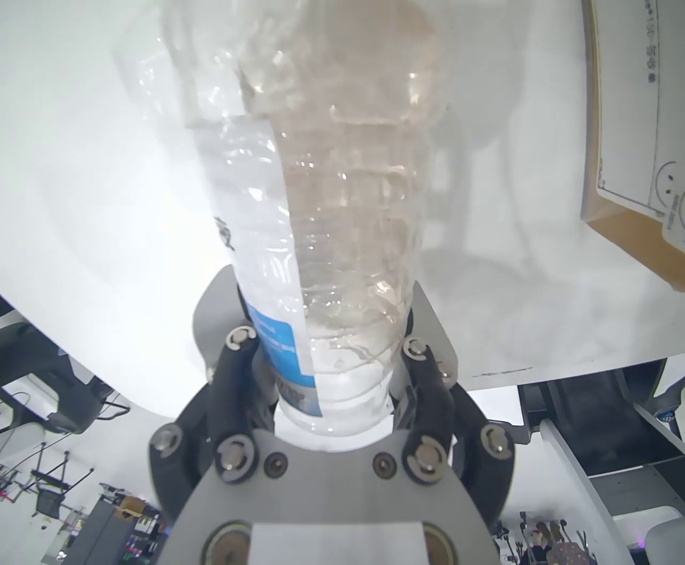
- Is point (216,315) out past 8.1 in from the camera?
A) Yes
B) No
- B
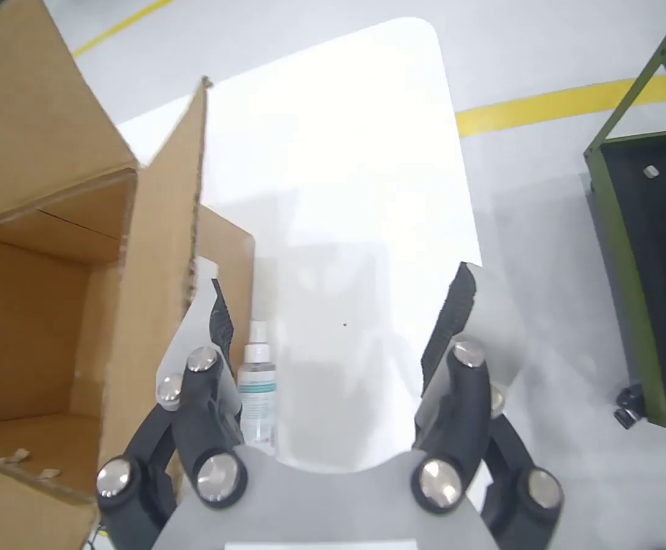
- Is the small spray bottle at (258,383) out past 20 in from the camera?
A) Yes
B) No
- B
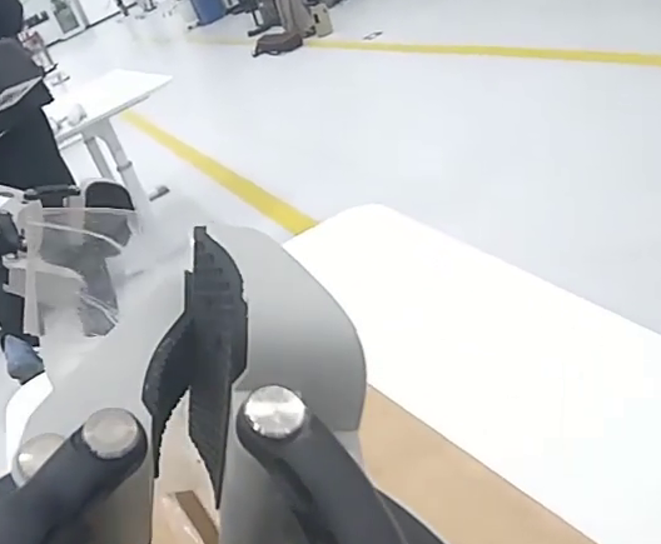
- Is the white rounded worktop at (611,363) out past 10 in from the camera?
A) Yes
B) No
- A
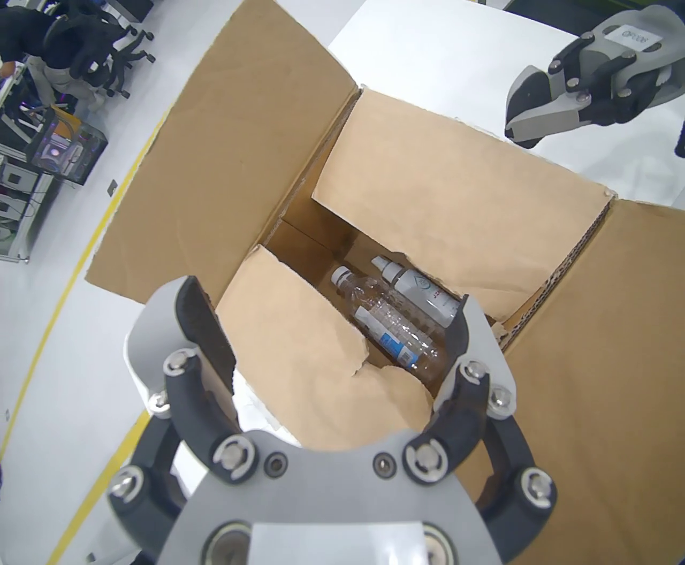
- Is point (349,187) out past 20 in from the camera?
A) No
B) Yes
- A
